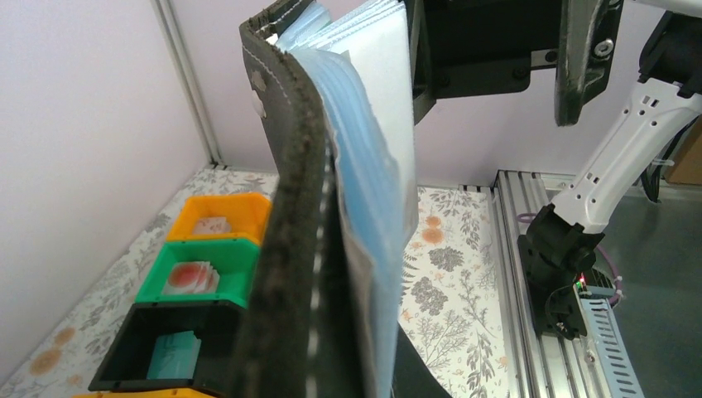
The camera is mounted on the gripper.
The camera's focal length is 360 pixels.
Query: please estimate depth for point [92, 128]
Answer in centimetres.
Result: 60.8 centimetres
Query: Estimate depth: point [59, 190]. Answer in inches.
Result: 22.2 inches
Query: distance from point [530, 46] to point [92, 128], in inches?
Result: 27.1 inches
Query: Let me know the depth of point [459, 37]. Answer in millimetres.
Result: 184 millimetres
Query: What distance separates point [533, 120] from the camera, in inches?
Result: 29.1 inches
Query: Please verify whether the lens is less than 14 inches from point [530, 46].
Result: yes
